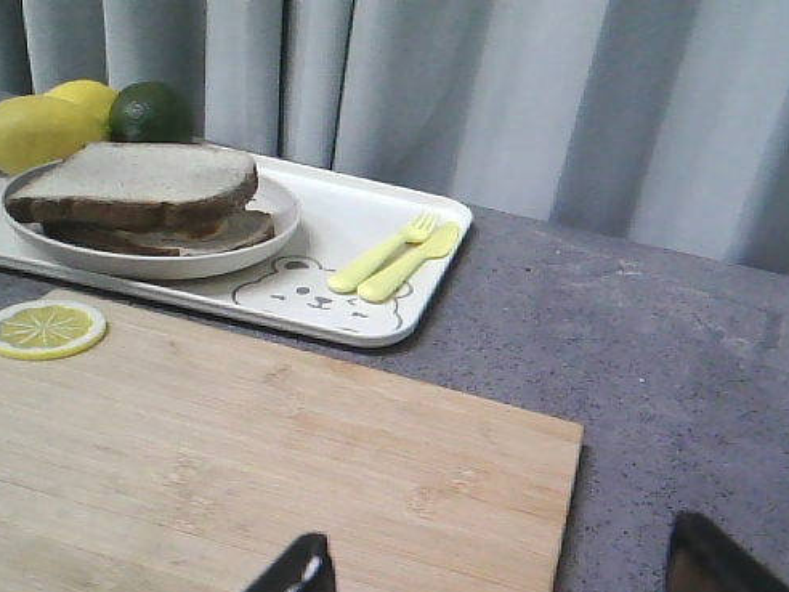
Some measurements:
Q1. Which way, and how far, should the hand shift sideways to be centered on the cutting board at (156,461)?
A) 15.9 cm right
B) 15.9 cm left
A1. B

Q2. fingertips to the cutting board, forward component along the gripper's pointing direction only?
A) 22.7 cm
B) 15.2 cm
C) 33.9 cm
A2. A

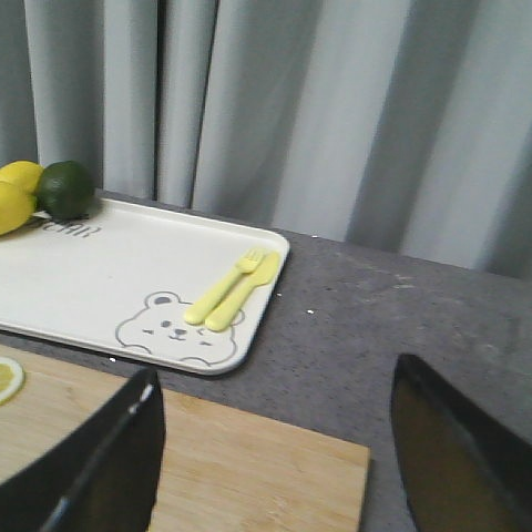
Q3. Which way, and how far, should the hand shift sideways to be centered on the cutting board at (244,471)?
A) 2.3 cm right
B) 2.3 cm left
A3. B

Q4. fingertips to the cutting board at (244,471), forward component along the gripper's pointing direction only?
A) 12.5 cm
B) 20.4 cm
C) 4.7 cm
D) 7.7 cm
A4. B

